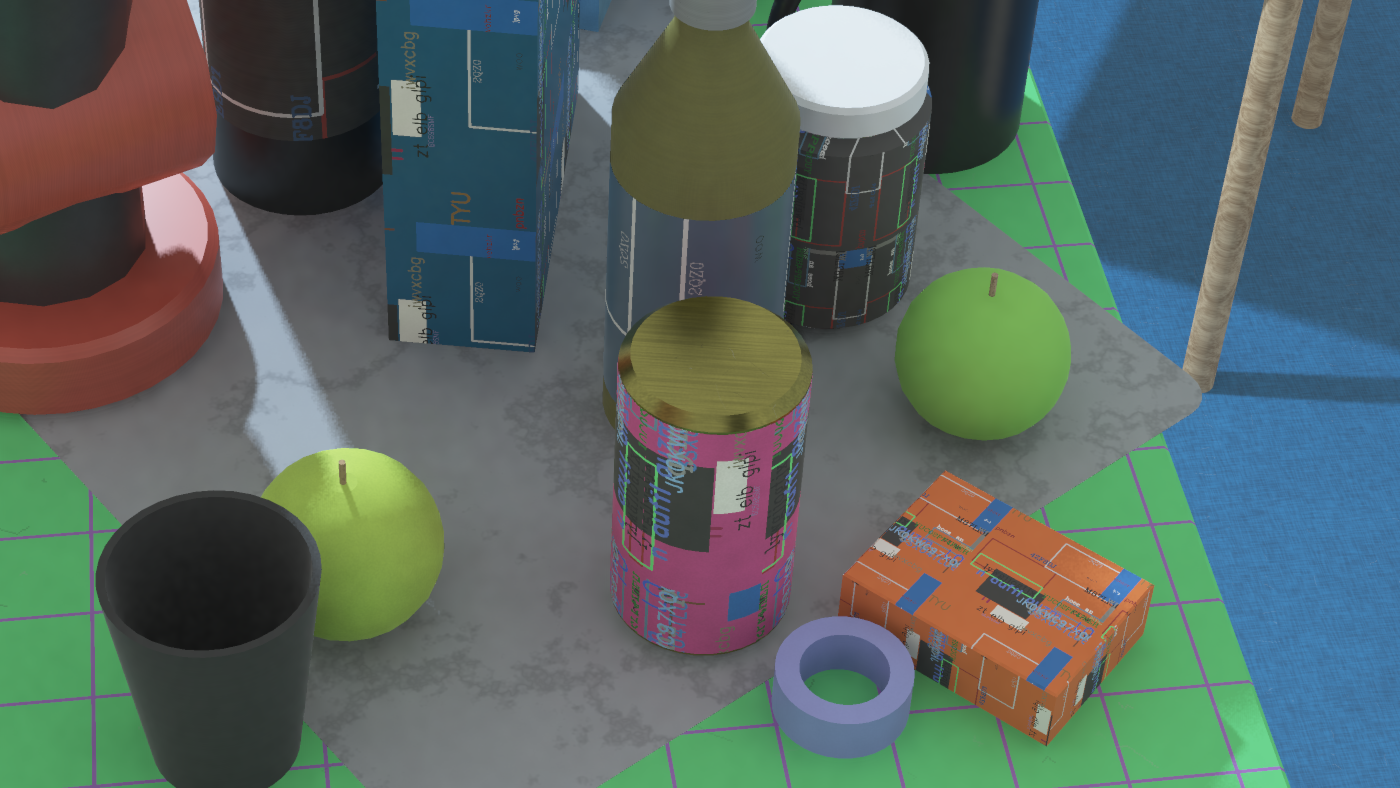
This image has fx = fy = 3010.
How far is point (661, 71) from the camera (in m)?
1.043
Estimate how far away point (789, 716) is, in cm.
104.8
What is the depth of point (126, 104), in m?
1.085
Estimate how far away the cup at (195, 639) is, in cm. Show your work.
True span ~ 6.4 cm
Opposite edges: (112, 639), (312, 639)
Span in pixels = 312 - 112 = 200 px
Distance = focal length * true span / span in pixels = 3010 * 6.4 / 200 = 96.3 cm
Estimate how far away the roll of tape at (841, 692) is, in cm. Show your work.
True span ~ 5.2 cm
Opposite edges: (835, 757), (850, 617)
Span in pixels = sqrt((850 - 835)**2 + (757 - 617)**2) = 141 px
Distance = focal length * true span / span in pixels = 3010 * 5.2 / 141 = 111.0 cm
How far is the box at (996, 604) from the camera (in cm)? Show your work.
True span ~ 9.5 cm
Opposite edges: (880, 537), (1110, 671)
Span in pixels = sqrt((1110 - 880)**2 + (671 - 537)**2) = 266 px
Distance = focal length * true span / span in pixels = 3010 * 9.5 / 266 = 107.5 cm
